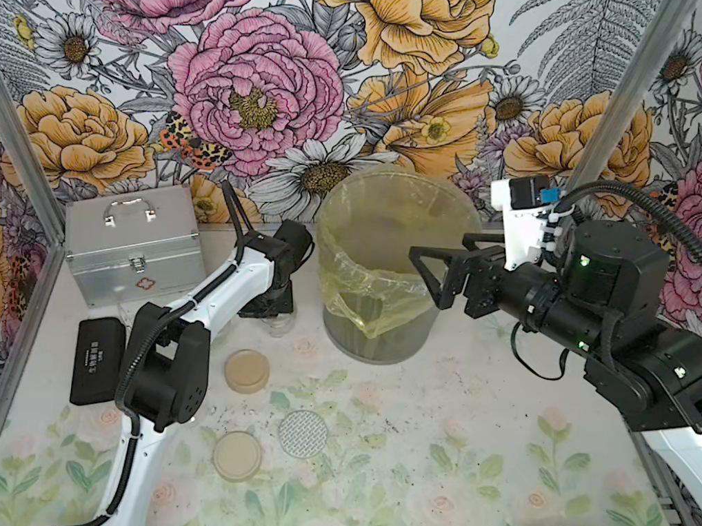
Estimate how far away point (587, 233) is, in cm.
44.6
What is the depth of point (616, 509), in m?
0.841
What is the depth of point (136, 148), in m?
1.107
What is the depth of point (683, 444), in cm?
40.7
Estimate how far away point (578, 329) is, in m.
0.474
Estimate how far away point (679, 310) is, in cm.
89.9
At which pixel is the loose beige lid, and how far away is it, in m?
(246, 371), 0.987 m
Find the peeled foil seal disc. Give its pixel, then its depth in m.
(303, 433), 0.904 m
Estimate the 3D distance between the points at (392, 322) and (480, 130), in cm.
50.2
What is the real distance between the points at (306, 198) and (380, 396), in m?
0.487
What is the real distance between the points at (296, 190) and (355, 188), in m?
0.292
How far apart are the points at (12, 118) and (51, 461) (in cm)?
65.2
